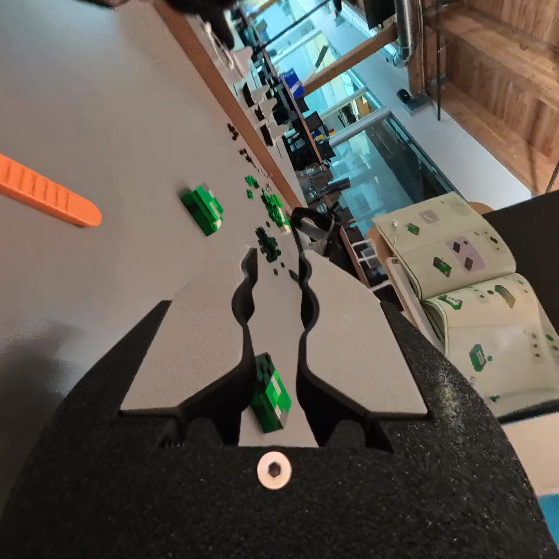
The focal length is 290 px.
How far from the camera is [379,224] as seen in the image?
565 mm

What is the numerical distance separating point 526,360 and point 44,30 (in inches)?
25.87

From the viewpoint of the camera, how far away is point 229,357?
7.5cm

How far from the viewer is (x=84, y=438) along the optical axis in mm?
58

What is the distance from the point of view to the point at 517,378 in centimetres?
44.1

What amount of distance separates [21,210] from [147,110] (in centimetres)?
18.8

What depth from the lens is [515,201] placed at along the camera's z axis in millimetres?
3762

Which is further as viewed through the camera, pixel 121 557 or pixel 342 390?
pixel 342 390

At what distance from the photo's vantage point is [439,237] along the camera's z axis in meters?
0.521

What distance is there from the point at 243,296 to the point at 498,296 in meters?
0.507

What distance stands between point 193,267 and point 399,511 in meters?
0.199

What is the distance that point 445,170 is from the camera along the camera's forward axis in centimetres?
443.5

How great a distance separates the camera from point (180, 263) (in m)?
0.207

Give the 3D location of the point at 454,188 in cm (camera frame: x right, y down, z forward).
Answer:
(261.8, -138.2, 426.4)

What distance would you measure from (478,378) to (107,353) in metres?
0.513

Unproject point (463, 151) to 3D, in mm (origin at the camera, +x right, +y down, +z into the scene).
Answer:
(2845, -1995, 4398)

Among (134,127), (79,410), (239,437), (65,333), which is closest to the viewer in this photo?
(79,410)

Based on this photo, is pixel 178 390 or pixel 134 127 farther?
pixel 134 127

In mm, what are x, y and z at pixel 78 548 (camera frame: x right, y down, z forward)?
(-29, 38, 42)

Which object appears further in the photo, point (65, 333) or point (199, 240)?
point (199, 240)

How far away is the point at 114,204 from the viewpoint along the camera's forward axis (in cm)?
17.0

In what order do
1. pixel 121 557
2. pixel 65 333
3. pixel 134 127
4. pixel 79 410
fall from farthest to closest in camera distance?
pixel 134 127 > pixel 65 333 > pixel 79 410 > pixel 121 557
